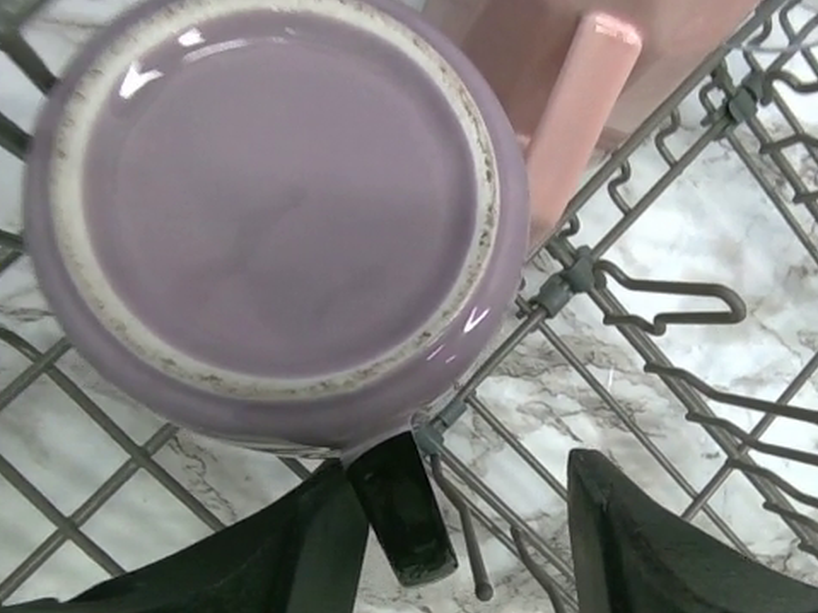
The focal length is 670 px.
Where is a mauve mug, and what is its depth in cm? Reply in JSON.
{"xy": [274, 202], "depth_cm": 11.0}
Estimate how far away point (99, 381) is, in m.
0.23
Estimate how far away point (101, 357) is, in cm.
10.6
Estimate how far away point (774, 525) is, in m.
0.34
